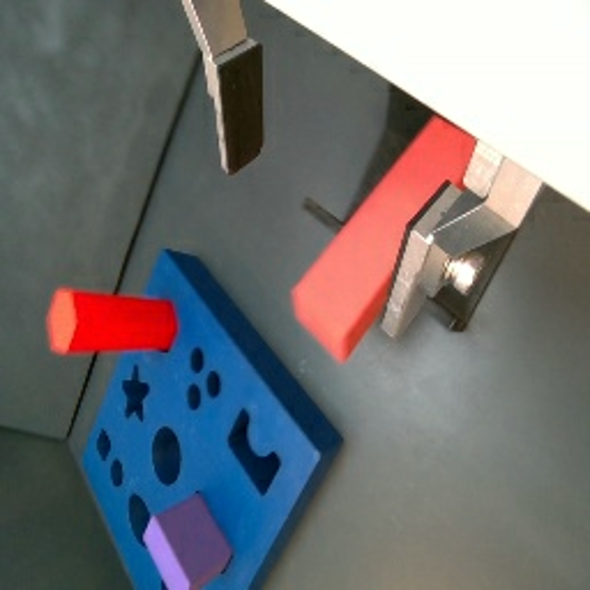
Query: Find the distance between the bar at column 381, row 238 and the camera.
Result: 0.226 m
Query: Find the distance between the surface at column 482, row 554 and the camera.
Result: 0.259 m
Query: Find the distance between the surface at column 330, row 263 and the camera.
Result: 0.223 m
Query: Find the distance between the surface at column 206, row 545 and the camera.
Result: 0.301 m
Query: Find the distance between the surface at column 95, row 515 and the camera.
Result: 0.482 m
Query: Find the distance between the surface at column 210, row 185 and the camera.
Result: 0.415 m
